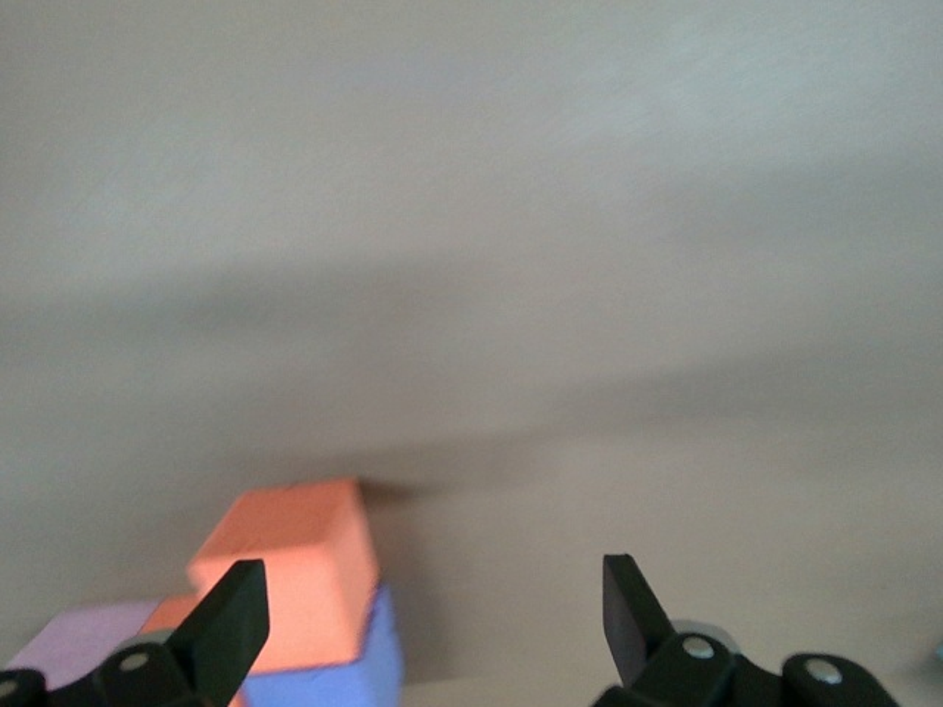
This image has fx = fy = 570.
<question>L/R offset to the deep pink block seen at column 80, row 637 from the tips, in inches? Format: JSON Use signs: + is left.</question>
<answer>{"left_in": 7.7}</answer>
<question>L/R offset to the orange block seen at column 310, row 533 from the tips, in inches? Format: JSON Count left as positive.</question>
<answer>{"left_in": 2.4}</answer>
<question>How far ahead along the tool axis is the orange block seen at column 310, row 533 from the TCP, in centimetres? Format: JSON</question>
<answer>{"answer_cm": 8.7}</answer>
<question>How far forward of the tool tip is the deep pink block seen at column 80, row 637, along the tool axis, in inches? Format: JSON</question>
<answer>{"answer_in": 4.9}</answer>
